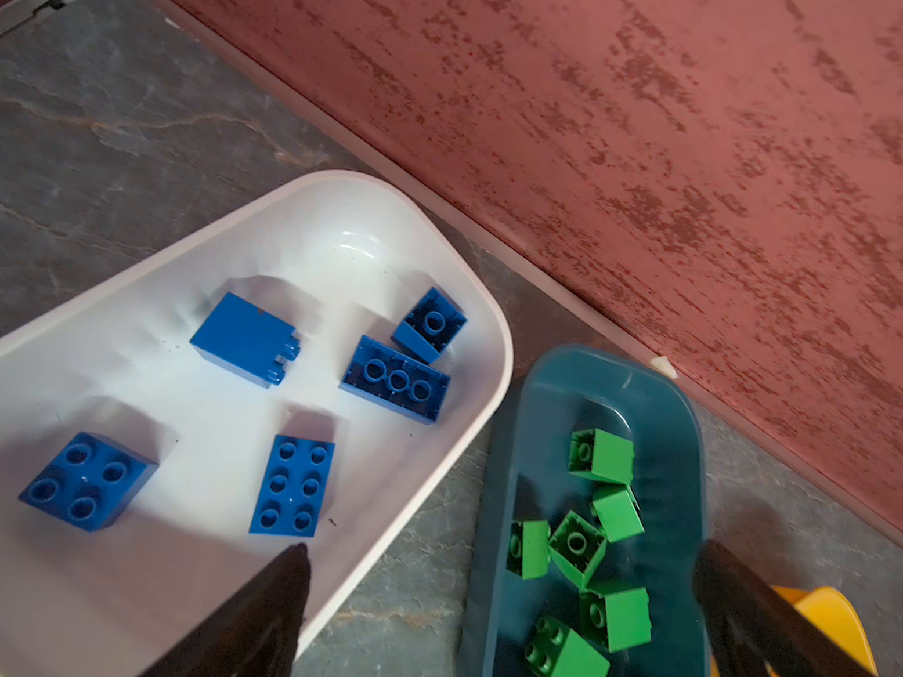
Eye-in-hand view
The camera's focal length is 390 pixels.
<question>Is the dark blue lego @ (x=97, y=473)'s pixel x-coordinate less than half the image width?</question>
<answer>Yes.</answer>
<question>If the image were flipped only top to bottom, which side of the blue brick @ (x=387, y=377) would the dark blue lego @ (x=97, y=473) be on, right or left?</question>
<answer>Left.</answer>
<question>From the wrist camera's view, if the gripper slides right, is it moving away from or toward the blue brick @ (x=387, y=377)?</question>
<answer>Away from.</answer>
